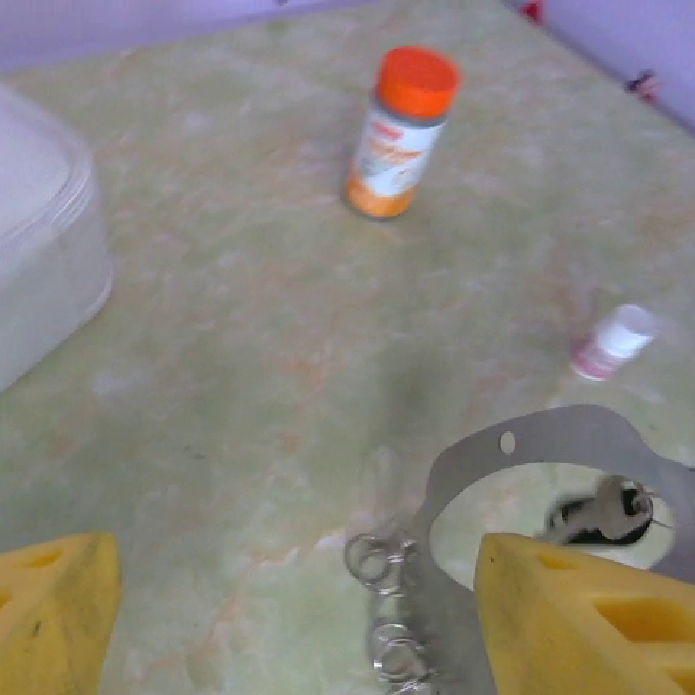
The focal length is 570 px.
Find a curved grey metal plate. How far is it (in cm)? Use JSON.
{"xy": [550, 442], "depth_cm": 15.9}
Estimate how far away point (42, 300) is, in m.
0.288
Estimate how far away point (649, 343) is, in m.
0.408
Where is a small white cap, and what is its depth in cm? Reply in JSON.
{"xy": [617, 339], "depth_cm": 35.0}
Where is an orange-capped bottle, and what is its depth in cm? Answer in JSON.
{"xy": [403, 131], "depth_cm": 36.7}
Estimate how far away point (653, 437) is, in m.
0.363
